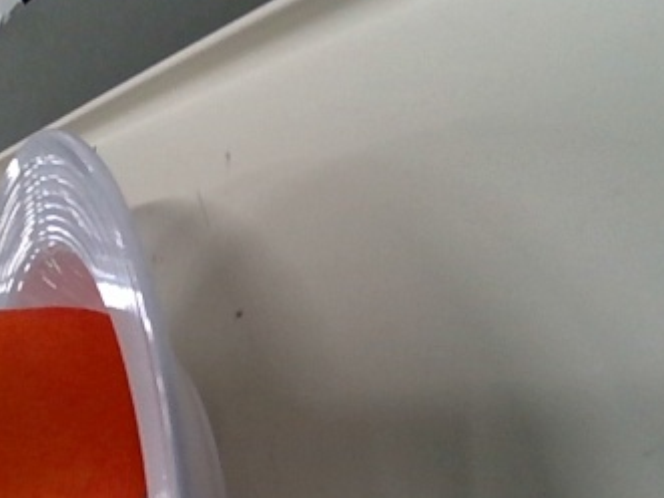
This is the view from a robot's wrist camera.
- camera proximity pixel <13, 195> vs pixel <1, 464>: Pixel <1, 464>.
- range offset pixel <249, 59> behind pixel <410, 272>: 5.3 cm.
- lens-to-pixel <191, 270> distance: 24.4 cm.
- which farther pixel <245, 121> or pixel <336, 412>: Pixel <245, 121>.
- distance between pixel <336, 412> and pixel <1, 464>: 8.4 cm.
- direct distance pixel <249, 59>–pixel <245, 121>: 1.8 cm.
